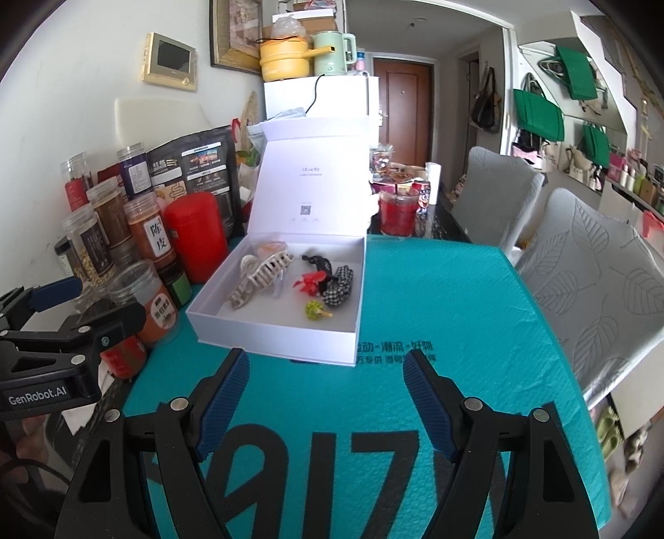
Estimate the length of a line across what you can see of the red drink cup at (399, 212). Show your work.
True size: about 7.7 cm
Edge pixels: (380, 212), (416, 212)
Size in the image = 416 - 380 = 36 px
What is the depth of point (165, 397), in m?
0.255
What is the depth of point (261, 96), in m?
1.033
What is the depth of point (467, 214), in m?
0.866
